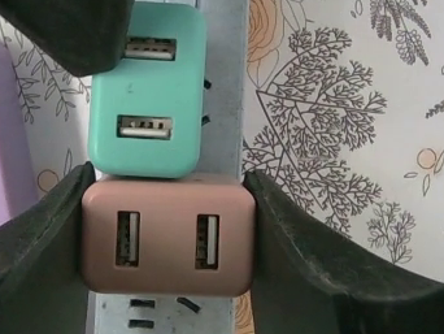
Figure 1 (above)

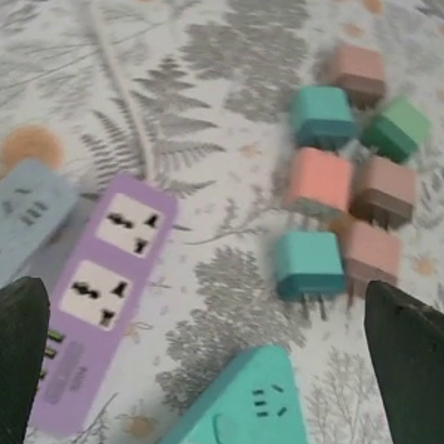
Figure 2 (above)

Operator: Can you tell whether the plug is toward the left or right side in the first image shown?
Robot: Left.
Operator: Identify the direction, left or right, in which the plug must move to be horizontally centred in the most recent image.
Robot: Left.
